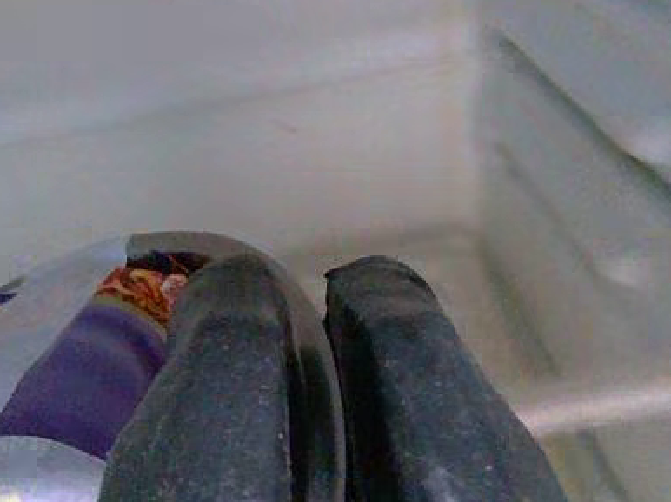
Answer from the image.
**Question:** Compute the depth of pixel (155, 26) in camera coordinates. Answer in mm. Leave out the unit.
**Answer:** 334

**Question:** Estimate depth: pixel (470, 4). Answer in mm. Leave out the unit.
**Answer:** 355

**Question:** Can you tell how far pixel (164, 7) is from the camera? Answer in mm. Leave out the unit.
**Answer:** 328

